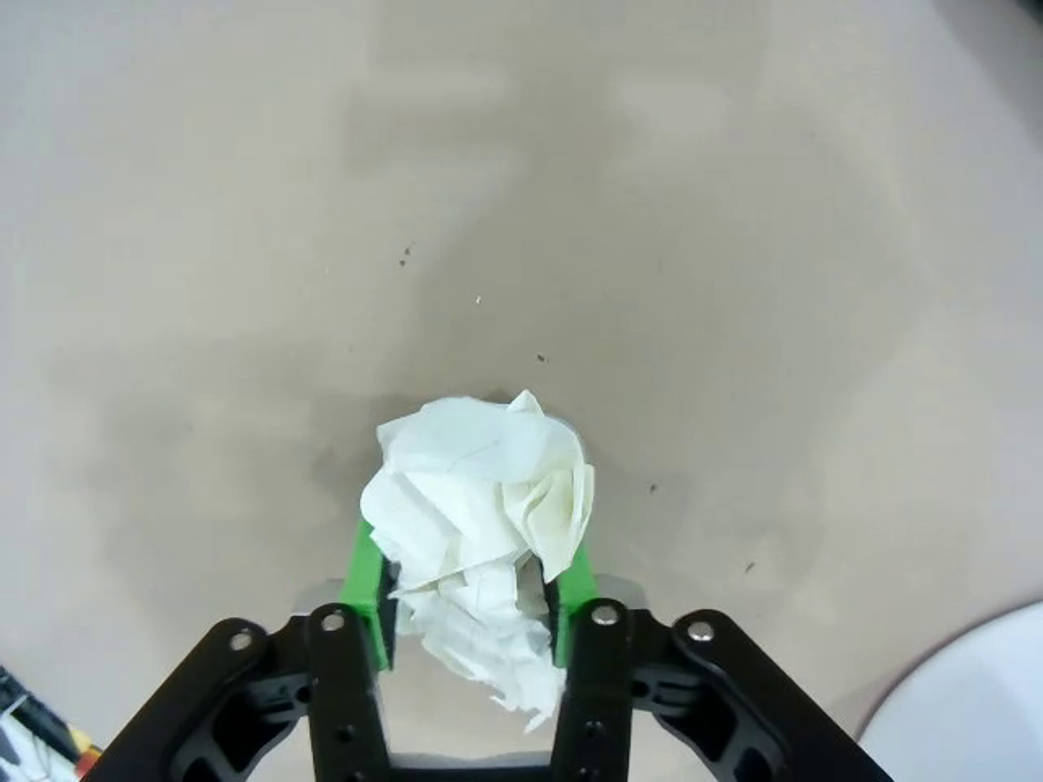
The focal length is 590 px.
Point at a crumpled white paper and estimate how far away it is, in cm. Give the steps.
Pixel: (479, 491)
Edges: (371, 535), (569, 567)
Size in the image = sqrt((569 - 371)^2 + (567 - 535)^2) = 201 px
Physical size ≈ 4.3 cm
Depth = focal length * physical size / size in the image = 590 * 4.3 / 201 = 12.6 cm
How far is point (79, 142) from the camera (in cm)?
10.7
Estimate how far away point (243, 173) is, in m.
0.112
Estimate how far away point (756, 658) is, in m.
0.090
